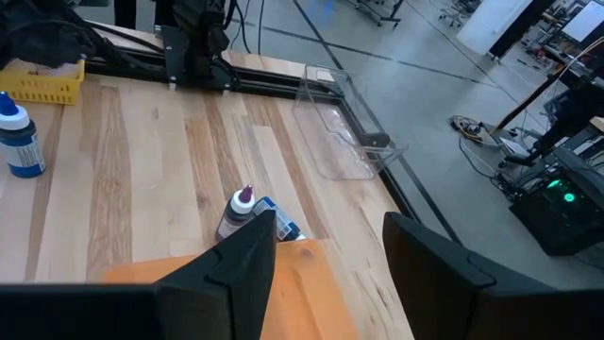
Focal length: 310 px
The sideways correction needed to align the end effector with the blue-capped bottle @ x=20, y=145 is 33.6 cm left.
The camera is separated from the blue-capped bottle @ x=20, y=145 by 34.8 cm.
